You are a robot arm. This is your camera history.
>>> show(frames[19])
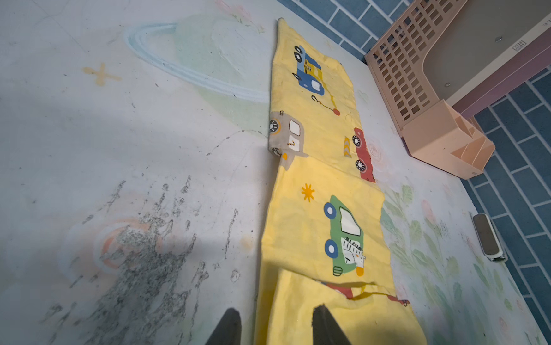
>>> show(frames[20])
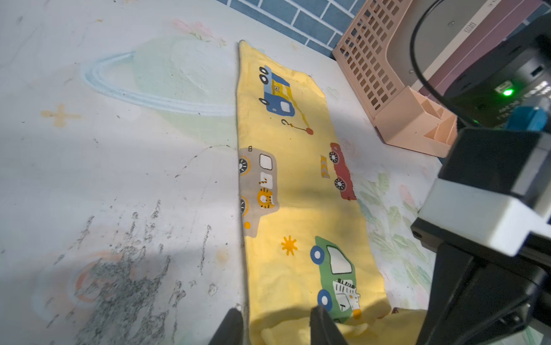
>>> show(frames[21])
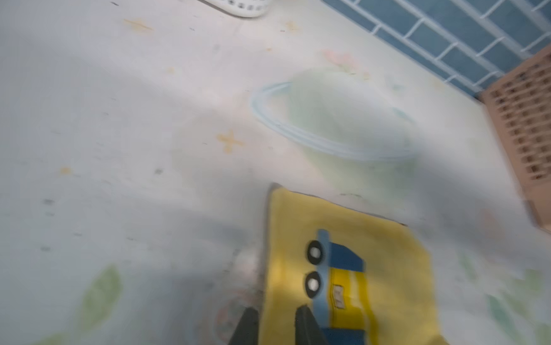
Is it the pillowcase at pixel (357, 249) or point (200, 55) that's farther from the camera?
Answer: point (200, 55)
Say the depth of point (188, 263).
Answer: 13.9 cm
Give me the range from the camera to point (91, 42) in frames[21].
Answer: 18.2 cm
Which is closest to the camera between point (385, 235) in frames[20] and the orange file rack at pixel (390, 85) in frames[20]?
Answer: point (385, 235) in frames[20]
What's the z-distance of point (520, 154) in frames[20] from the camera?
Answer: 8.8 cm
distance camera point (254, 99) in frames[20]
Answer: 30.7 cm
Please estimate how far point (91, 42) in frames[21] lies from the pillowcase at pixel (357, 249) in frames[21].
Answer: 27.9 cm
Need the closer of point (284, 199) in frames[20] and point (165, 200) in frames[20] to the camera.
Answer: point (165, 200) in frames[20]
